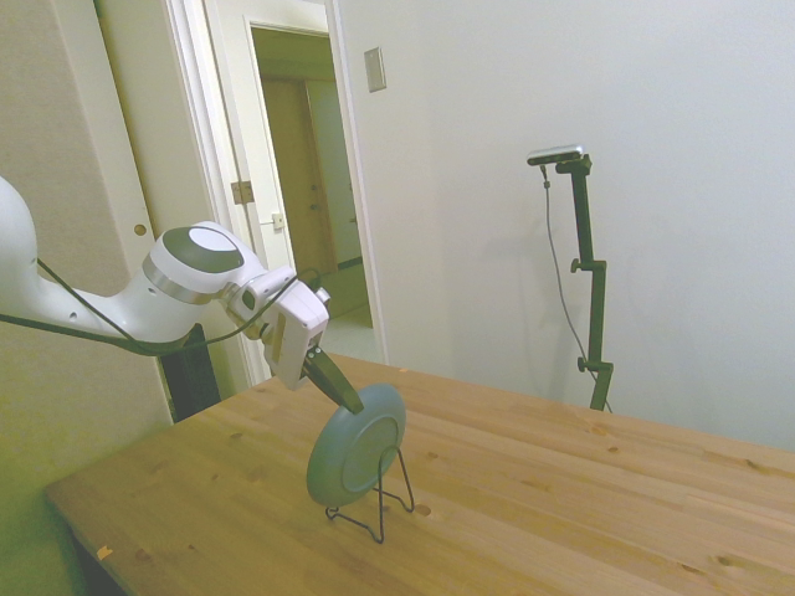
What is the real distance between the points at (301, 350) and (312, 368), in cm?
3.3
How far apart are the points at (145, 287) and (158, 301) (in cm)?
2.2
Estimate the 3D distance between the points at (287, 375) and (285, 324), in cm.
11.7
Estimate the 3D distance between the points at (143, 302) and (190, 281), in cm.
6.6
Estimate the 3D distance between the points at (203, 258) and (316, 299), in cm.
14.3
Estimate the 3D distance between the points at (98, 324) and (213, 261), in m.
0.147
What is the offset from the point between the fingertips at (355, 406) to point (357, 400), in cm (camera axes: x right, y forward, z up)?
0.2, -0.4, 0.9
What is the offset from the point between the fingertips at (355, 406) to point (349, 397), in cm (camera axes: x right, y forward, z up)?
-0.8, -0.6, 1.3
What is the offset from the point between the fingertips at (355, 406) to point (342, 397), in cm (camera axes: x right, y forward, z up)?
-1.7, -1.0, 1.4
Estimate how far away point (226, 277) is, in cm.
62.7
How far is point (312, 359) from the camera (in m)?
0.639
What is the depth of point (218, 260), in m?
0.601
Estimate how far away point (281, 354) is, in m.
0.685
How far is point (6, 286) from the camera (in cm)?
45.4
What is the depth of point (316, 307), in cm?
59.5
